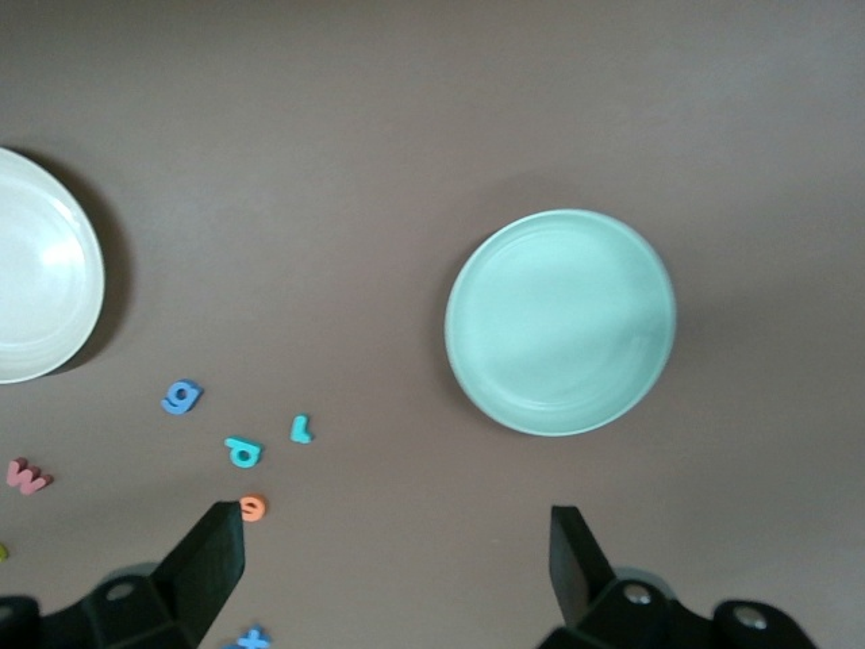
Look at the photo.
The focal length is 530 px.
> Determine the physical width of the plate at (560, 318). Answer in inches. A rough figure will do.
8 inches
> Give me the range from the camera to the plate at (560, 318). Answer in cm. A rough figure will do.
47 centimeters
